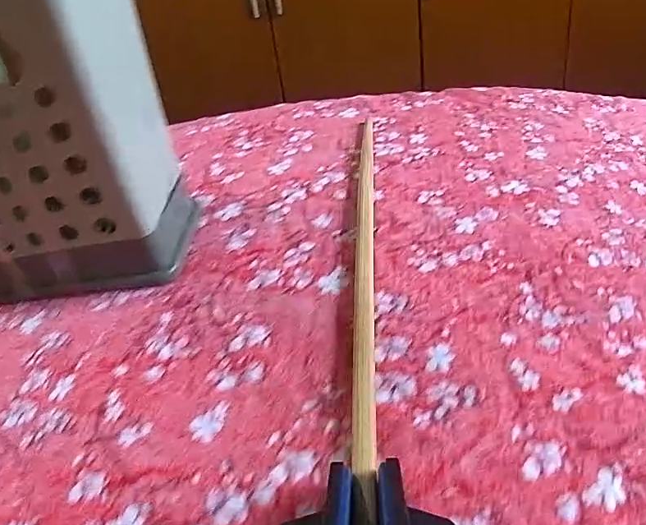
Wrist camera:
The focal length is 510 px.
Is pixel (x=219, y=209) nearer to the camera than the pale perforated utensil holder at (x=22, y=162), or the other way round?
The pale perforated utensil holder at (x=22, y=162).
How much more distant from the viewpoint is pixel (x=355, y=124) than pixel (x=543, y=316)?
119 mm.
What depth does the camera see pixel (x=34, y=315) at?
192 mm.
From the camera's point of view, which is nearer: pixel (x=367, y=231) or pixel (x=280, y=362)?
Pixel (x=280, y=362).
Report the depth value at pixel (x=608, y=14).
1105 mm.
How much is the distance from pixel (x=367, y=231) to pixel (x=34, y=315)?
144 mm.
